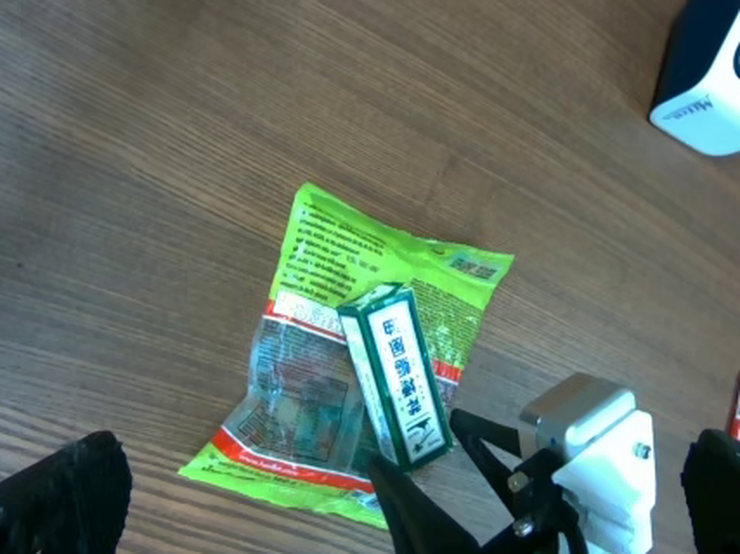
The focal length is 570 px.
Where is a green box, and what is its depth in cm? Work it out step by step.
Pixel: (380, 321)
Opposite edges: (372, 291), (422, 464)
Apparent size = √((422 − 372)² + (464 − 291)²) = 180 px
True size ≈ 9.5 cm
Distance = focal length × true size ÷ apparent size = 570 × 9.5 ÷ 180 = 30.1 cm
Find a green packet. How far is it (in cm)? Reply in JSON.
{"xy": [292, 449], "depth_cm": 28.0}
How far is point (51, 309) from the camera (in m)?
0.265
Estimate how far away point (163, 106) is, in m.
0.287
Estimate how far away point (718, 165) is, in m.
0.466
